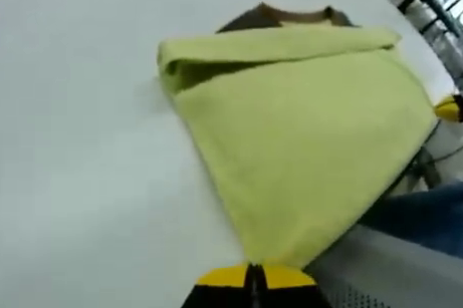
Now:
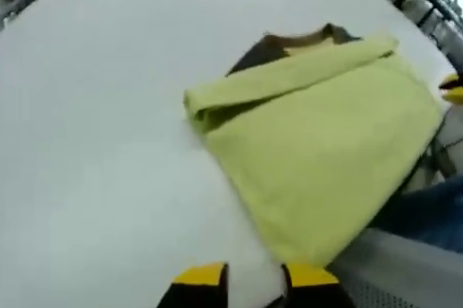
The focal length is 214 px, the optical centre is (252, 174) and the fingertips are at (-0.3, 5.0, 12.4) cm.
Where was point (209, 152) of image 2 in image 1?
[178, 115]
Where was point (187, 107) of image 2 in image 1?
[160, 62]
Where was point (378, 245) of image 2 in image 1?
[368, 245]
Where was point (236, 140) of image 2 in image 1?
[212, 103]
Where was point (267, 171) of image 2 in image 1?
[245, 141]
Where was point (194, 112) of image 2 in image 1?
[165, 64]
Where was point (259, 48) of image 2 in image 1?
[251, 15]
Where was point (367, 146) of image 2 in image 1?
[360, 134]
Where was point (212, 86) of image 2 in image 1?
[192, 39]
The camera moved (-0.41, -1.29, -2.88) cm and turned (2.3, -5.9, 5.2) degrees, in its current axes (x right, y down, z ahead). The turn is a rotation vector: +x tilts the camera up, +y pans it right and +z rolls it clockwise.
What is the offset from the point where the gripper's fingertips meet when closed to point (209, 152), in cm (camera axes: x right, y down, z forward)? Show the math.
Same point in image 1: (178, 115)
Lens distortion: too large to triangulate
Depth: about 16.8 cm
Right of the camera = (x - centre x) * depth / focal length = (209 - 252) * 16.8 / 214 = -3.4 cm
Down from the camera = (y - centre y) * depth / focal length = (152 - 174) * 16.8 / 214 = -1.7 cm
From the fingertips = (right, down, depth) - fingertips = (-3.4, -1.7, 16.8) - (-0.3, 5.0, 12.4) = (-3.1, -6.7, 4.4) cm
Is that point where the fingertips would close? no
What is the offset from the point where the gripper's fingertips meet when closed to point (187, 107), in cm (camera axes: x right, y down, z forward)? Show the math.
Same point in image 1: (160, 62)
Lens distortion: too large to triangulate
Depth: about 17.5 cm
Right of the camera: about -5.8 cm
Down from the camera: about -5.9 cm
From the fingertips = (right, down, depth) - fingertips = (-5.8, -5.9, 17.5) - (-0.3, 5.0, 12.4) = (-5.5, -10.9, 5.1) cm
Is that point where the fingertips would close? no
